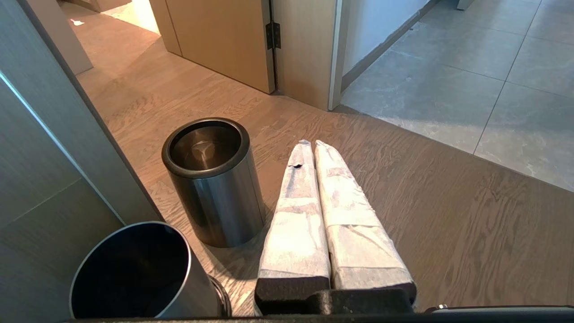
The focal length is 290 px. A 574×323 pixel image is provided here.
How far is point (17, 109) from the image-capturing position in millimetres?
388

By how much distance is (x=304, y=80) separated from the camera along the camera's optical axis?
1246 millimetres

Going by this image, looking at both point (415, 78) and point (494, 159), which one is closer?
point (494, 159)

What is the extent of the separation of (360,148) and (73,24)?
2.243m

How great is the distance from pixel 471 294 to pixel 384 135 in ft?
2.039

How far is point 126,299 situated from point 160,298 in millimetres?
93

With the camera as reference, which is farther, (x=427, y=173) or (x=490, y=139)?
(x=490, y=139)

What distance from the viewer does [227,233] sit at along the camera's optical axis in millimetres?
783

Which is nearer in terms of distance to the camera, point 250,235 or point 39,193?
point 39,193

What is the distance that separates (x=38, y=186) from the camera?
1.470ft

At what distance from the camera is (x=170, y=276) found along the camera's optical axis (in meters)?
0.670

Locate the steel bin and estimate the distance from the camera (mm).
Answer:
(210, 179), 640 mm

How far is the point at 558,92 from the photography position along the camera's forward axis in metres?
1.339

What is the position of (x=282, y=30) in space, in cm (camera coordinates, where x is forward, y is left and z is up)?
(115.9, 2.4, 55.2)

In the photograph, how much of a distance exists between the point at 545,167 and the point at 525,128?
21.9cm

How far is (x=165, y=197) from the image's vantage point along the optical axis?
3.209ft

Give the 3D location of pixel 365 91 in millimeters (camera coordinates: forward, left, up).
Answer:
(1377, -366, 363)

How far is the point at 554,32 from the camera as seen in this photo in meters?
1.767
